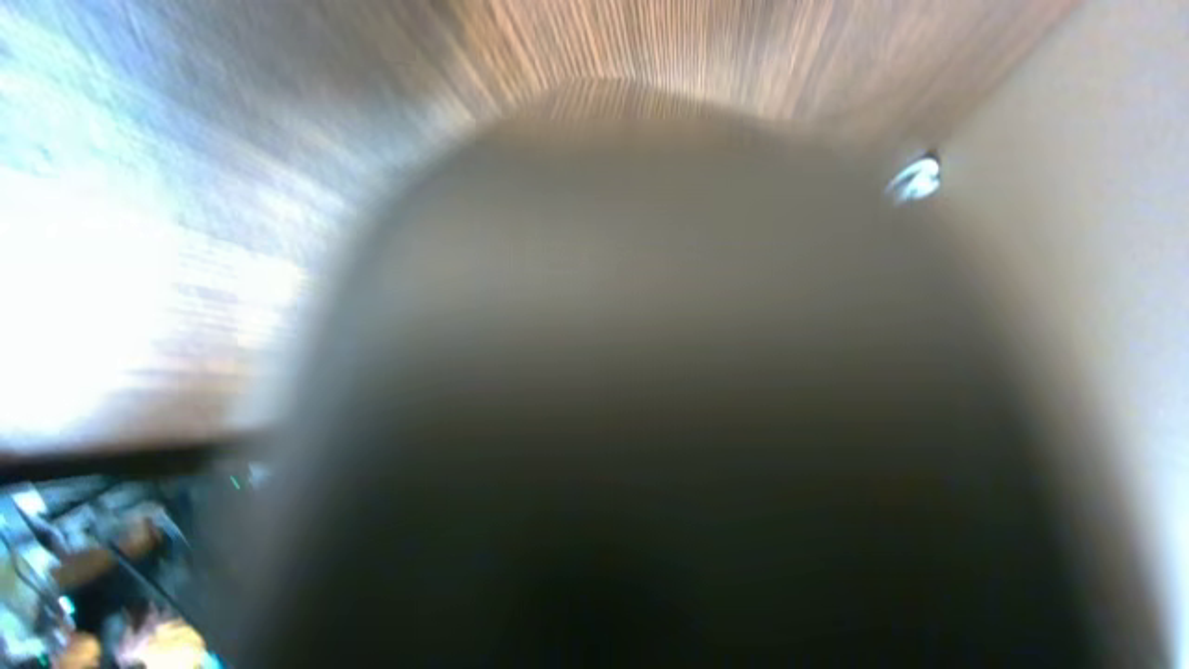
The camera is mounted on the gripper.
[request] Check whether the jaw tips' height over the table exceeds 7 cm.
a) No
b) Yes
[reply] b) Yes
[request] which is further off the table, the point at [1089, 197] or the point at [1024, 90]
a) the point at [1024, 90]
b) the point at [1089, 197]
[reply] b) the point at [1089, 197]
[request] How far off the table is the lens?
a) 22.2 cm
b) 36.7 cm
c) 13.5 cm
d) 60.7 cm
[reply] c) 13.5 cm
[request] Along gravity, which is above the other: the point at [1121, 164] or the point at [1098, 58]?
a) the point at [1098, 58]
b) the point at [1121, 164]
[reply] b) the point at [1121, 164]
